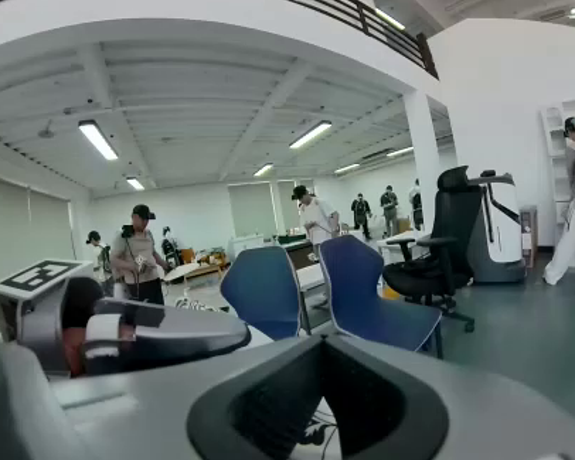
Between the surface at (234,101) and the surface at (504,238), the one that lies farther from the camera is the surface at (234,101).
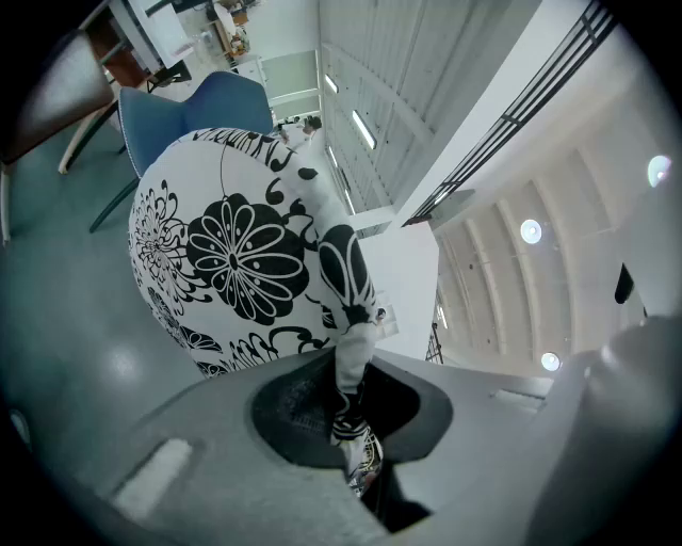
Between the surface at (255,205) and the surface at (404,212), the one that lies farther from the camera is the surface at (404,212).
